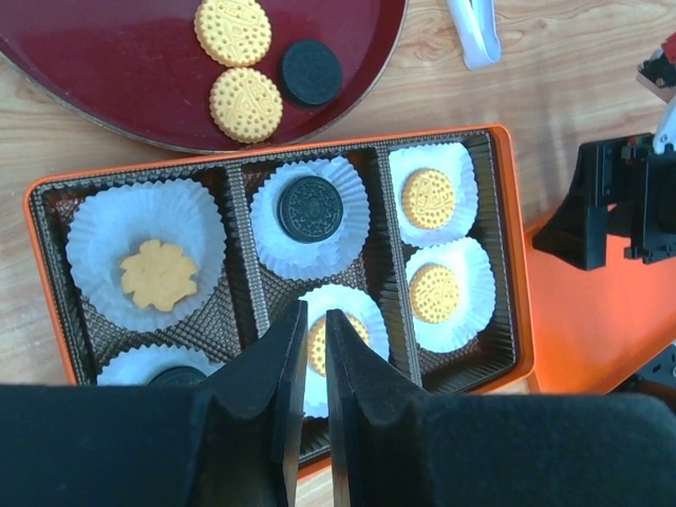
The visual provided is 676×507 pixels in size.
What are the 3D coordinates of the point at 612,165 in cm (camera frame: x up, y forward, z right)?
(6.6, 34.9, 20.5)

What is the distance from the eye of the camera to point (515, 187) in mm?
354

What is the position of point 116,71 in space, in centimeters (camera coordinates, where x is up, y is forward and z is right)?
(11.0, 26.7, -13.3)

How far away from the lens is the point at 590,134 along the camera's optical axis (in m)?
0.486

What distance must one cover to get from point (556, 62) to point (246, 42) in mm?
323

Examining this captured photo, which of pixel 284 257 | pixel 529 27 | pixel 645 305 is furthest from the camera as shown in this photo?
pixel 645 305

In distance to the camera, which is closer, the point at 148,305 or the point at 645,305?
the point at 148,305

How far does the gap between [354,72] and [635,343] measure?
45.1cm

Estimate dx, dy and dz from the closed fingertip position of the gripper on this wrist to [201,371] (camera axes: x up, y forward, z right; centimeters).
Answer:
(-5.5, 13.7, -7.9)

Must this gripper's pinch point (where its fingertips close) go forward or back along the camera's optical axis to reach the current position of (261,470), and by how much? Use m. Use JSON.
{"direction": "back", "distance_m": 0.091}

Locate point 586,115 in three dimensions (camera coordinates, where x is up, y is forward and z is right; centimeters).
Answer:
(14.2, 48.1, 25.6)

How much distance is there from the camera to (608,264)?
19.87 inches

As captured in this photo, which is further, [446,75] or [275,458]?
[446,75]

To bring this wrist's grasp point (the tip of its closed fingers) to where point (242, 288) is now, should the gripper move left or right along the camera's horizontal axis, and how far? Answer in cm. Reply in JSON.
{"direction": "left", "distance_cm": 5.1}

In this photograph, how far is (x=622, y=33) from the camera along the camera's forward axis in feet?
1.659

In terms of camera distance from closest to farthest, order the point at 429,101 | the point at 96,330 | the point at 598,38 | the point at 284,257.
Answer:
the point at 96,330, the point at 284,257, the point at 429,101, the point at 598,38

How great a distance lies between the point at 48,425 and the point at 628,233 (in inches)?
17.50

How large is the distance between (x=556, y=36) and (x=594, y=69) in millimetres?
63

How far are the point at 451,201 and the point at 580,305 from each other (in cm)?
21.5

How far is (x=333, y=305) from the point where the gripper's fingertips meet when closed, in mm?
178

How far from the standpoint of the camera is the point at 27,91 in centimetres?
24.9

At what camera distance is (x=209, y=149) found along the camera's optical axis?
11.48 inches

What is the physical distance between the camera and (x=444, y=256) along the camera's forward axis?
0.376 metres

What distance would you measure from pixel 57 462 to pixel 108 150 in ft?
0.918

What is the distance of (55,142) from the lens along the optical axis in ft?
0.841

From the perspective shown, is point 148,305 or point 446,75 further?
point 446,75

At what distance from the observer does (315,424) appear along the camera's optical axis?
0.317 metres
